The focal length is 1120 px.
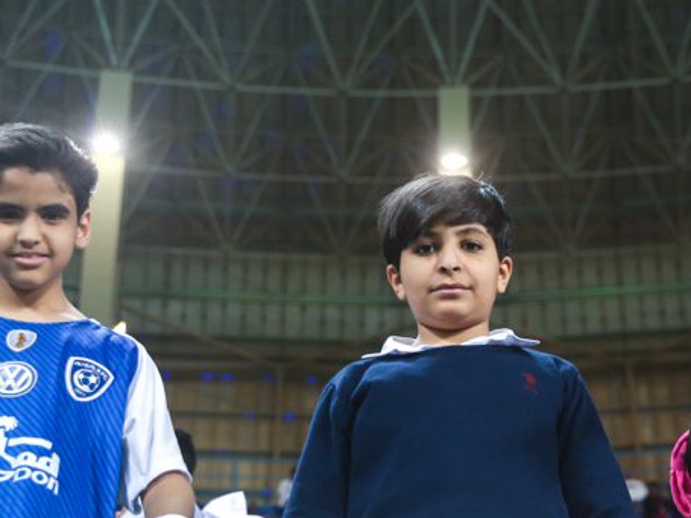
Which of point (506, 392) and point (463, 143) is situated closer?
point (506, 392)

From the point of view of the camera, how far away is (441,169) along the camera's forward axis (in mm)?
18945

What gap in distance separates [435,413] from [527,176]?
20616 millimetres

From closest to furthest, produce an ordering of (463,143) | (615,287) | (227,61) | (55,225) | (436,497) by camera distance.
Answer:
(436,497) → (55,225) → (463,143) → (227,61) → (615,287)

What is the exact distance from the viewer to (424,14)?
59.8 feet

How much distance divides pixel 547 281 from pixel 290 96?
7293 millimetres

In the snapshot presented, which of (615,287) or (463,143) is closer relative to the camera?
(463,143)

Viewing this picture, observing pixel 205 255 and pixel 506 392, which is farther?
pixel 205 255

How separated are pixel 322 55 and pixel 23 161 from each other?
1877 cm

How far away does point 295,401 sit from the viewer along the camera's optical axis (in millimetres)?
25649

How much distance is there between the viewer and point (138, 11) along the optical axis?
66.8ft

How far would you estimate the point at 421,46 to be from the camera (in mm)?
20533

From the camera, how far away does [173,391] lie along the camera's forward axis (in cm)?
2574

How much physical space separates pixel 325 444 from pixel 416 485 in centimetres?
28

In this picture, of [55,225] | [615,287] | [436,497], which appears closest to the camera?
[436,497]

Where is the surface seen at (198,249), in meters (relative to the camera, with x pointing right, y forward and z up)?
(-3.33, 26.03, 0.19)

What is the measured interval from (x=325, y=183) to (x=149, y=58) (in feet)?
16.5

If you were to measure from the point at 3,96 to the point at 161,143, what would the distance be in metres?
3.18

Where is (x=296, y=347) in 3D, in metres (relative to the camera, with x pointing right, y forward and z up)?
(-1.09, 25.52, -2.01)

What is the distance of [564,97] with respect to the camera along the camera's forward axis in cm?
2184

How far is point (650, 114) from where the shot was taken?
21.0 metres

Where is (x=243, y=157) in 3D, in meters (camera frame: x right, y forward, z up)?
(-2.07, 23.59, 2.08)

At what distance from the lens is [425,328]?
2540 millimetres
